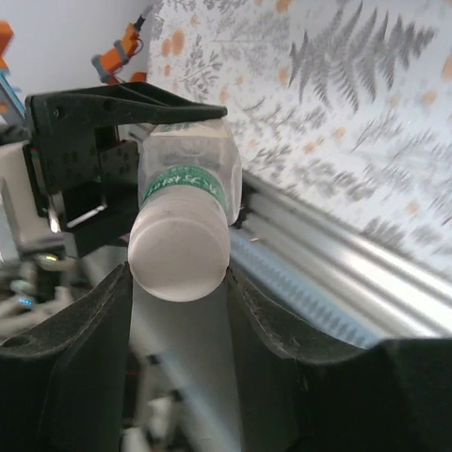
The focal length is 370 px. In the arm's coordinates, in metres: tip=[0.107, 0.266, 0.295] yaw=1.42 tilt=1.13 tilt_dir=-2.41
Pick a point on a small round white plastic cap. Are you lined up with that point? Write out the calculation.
Small round white plastic cap: pixel (177, 259)
Going straight down, the gripper lands at: (179, 272)
Gap right in the image ≈ 0.007 m
Gap up in the image ≈ 0.008 m
Image right, in the arm's axes = (cos(yaw), sin(yaw)) = (cos(1.42), sin(1.42)) = (0.150, 0.989)
Image up, in the arm's axes = (-sin(yaw), cos(yaw)) = (-0.989, 0.150)
Move = gap right × image right + gap up × image up = 0.007 × (0.150, 0.989) + 0.008 × (-0.989, 0.150) = (-0.007, 0.008) m
Goal = tip + move = (0.107, 0.266) + (-0.007, 0.008) = (0.100, 0.274) m
Distance to move = √((-0.007)² + 0.008²) = 0.011 m
Lined up (within 0.02 m)? 0.011 < 0.02, so yes
